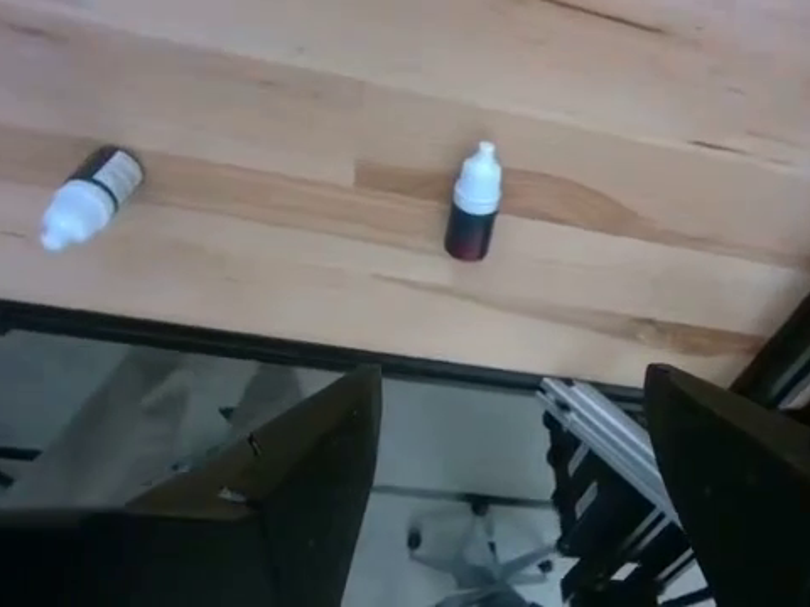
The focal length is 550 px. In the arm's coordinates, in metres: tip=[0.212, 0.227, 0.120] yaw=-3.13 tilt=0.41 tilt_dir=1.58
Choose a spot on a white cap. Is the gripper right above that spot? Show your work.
White cap: at (478, 191)
Where the gripper would land: (503, 109)
Gap right in the image ≈ -0.008 m
Gap up in the image ≈ -0.024 m
Image right, in the arm's axes = (cos(yaw), sin(yaw)) = (cos(-3.13), sin(-3.13)) = (-1.000, -0.012)
Image up, in the arm's axes = (-sin(yaw), cos(yaw)) = (0.012, -1.000)
Move = gap right · image right + gap up · image up = -0.008 · (-1.000, -0.012) + (-0.024) · (0.012, -1.000) = (0.008, 0.024) m
Target = tip + move = (0.212, 0.227) + (0.008, 0.024) = (0.220, 0.251) m
Length of the move = √(0.008² + 0.024²) = 0.025 m
Lined up (within 0.02 m)? 0.025 ≥ 0.02, so no
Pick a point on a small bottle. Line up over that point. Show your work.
Small bottle: at (102, 182)
Where the gripper would land: (503, 109)
Gap right in the image ≈ -0.142 m
Gap up in the image ≈ -0.015 m
Image right, in the arm's axes = (cos(yaw), sin(yaw)) = (cos(-3.13), sin(-3.13)) = (-1.000, -0.012)
Image up, in the arm's axes = (-sin(yaw), cos(yaw)) = (0.012, -1.000)
Move = gap right · image right + gap up · image up = -0.142 · (-1.000, -0.012) + (-0.015) · (0.012, -1.000) = (0.142, 0.017) m
Target = tip + move = (0.212, 0.227) + (0.142, 0.017) = (0.354, 0.244) m
Length of the move = √(0.142² + 0.017²) = 0.143 m
Lined up before the move (within 0.02 m)? 0.143 ≥ 0.02, so no
